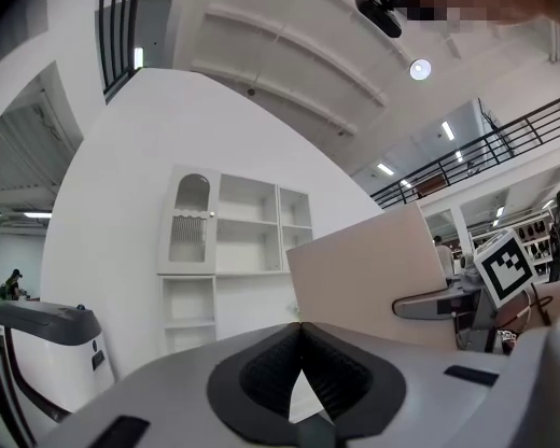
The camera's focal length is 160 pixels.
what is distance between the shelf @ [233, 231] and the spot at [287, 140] Approximately 1.24 m.
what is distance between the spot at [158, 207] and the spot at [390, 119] Approximately 5.99 m.
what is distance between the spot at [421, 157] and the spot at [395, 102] Approximately 2.07 m.
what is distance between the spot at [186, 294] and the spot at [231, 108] Approximately 1.74 m.
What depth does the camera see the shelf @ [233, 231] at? Approximately 1.06 m.
